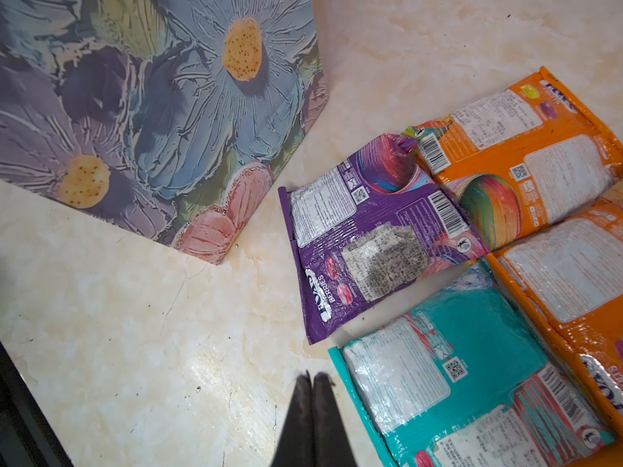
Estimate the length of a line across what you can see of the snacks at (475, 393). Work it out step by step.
Physical span ≈ 13.1 cm
Opposite edges: (377, 451), (544, 353)
Span in the image = √((544 - 377)² + (451 - 353)²) = 194 px
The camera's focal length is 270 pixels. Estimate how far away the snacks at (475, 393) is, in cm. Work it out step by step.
Depth = focal length · physical span / span in the image = 270 · 13.1 / 194 = 18.2 cm
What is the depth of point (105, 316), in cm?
27.8
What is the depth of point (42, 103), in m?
0.11
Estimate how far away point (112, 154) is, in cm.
14.2
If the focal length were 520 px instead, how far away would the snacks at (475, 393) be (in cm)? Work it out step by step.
Depth = focal length · physical span / span in the image = 520 · 13.1 / 194 = 35.1 cm
